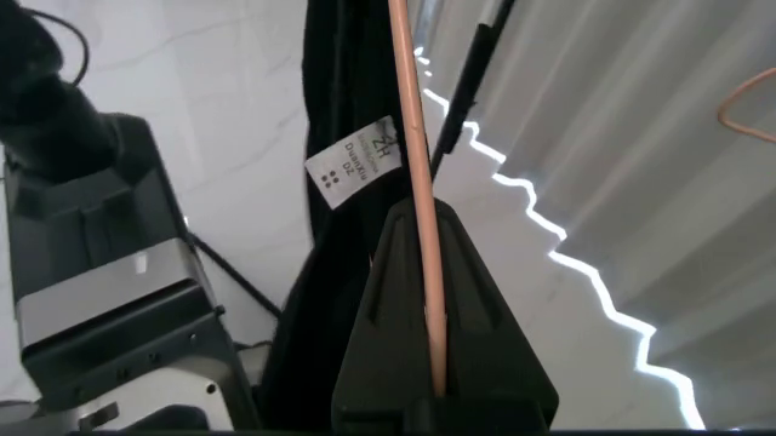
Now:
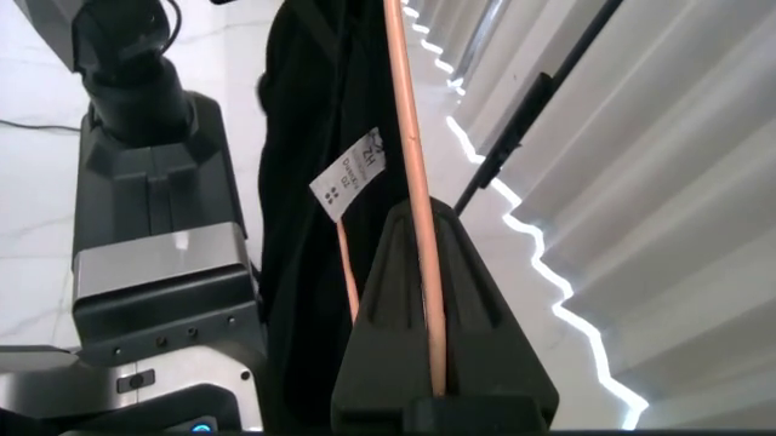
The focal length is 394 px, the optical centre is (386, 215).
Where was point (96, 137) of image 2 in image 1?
[18, 180]
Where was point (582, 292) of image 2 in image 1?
[574, 235]
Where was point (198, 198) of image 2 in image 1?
[138, 220]
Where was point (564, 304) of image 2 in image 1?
[559, 250]
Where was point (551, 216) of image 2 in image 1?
[536, 166]
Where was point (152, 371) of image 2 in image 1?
[114, 404]
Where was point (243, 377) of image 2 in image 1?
[209, 391]
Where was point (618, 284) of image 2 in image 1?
[608, 219]
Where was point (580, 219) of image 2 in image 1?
[559, 163]
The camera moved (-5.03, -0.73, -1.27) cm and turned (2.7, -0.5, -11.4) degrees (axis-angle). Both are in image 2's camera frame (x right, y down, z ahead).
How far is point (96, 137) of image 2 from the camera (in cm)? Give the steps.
In image 1: (18, 180)
Lens distortion: too large to triangulate
Estimated depth ≈ 40.9 cm
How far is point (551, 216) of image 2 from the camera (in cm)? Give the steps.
In image 1: (536, 166)
Lens distortion: small
With the camera's turn undone = (536, 166) rotated by (-2.7, 0.5, 11.4) degrees = (544, 215)
Disparity in x = 544 − 551 = -7 px, too small to triangulate
Estimated depth ≈ 150.2 cm
